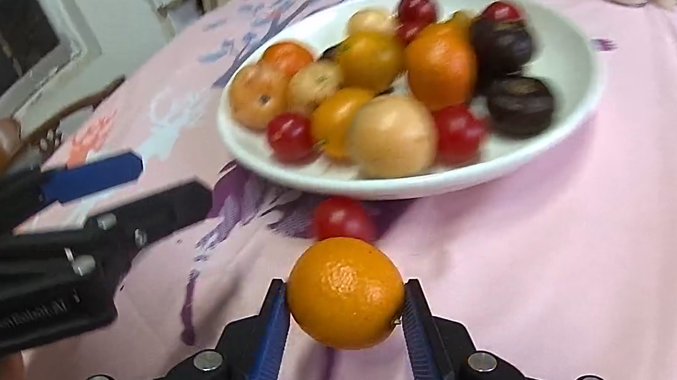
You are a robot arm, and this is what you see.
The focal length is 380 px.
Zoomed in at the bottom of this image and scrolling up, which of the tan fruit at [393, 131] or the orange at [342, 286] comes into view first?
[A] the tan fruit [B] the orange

B

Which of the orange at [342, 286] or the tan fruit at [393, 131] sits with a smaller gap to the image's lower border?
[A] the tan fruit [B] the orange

B

